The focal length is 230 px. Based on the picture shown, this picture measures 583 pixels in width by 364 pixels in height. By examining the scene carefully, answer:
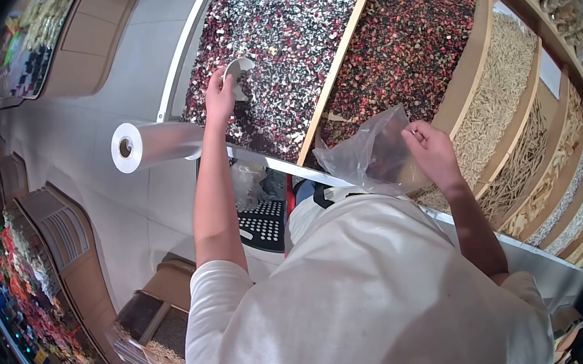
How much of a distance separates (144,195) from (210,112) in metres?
1.496

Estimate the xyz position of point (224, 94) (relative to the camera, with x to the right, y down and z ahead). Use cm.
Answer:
(-14.6, -18.9, 45.5)

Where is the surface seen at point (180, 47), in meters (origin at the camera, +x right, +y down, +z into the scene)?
(-0.317, -0.379, 0.508)

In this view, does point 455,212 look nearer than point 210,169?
Yes

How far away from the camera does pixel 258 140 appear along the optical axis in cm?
61.3

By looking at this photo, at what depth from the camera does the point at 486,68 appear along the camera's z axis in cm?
34.1

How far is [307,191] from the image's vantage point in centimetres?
62.6

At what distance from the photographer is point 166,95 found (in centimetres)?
54.8

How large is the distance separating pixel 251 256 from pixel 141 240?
1057mm

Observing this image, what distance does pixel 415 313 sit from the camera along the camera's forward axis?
183 millimetres

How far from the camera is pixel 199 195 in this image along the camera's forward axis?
40.6 cm

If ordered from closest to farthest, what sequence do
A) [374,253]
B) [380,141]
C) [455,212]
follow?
[374,253]
[455,212]
[380,141]

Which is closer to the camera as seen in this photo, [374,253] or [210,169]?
[374,253]

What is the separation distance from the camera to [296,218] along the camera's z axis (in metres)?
0.565

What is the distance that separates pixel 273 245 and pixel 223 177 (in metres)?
0.584

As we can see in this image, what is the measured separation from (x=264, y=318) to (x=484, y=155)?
631 mm

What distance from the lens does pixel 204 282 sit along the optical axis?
0.285 meters

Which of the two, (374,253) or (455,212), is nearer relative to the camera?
(374,253)

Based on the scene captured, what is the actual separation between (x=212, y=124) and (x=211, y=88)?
94 mm

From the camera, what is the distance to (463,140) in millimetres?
448

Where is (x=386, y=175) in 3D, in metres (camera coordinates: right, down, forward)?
(0.220, -0.017, 0.502)

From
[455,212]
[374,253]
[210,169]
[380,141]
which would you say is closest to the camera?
[374,253]

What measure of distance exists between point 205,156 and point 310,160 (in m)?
0.317
